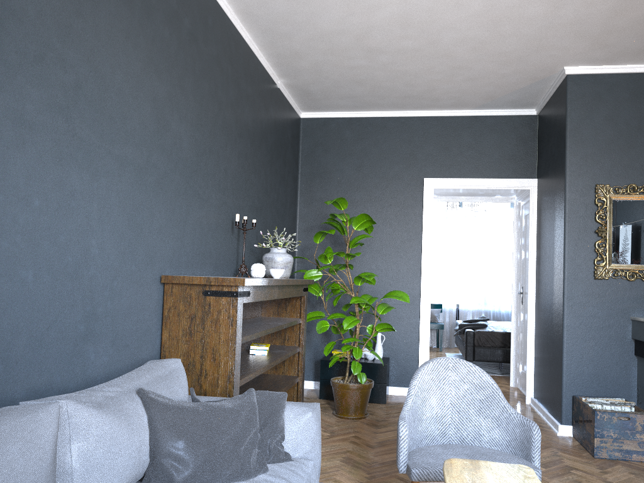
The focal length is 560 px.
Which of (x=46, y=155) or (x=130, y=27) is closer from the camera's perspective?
(x=46, y=155)

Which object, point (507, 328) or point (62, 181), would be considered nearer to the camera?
point (62, 181)

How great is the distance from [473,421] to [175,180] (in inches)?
78.5

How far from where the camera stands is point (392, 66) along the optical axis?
15.5 feet

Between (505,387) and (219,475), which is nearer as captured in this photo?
(219,475)

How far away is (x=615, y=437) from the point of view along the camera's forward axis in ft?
12.7

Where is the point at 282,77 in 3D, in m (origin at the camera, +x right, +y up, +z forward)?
(-0.36, 1.58, 5.08)

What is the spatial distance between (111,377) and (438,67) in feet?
11.9

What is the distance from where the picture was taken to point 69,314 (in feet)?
7.09

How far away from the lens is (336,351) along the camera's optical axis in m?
5.66

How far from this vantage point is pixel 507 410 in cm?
263

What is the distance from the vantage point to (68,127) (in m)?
2.12

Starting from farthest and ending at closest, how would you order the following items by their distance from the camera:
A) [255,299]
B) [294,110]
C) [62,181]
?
1. [294,110]
2. [255,299]
3. [62,181]

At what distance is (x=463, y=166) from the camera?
584 centimetres

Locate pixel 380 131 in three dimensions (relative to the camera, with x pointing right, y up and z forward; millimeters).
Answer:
(634, 1286, 6011)

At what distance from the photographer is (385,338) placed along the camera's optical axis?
19.3 ft

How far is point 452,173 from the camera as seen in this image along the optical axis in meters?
5.86

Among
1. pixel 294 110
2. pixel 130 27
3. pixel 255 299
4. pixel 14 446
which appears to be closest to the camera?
pixel 14 446

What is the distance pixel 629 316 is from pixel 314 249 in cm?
305

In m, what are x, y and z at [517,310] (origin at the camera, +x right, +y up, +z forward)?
(2.29, -0.70, 6.53)

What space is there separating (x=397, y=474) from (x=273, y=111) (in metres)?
3.23

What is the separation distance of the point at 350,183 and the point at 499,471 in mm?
4402

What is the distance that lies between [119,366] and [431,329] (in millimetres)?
8262
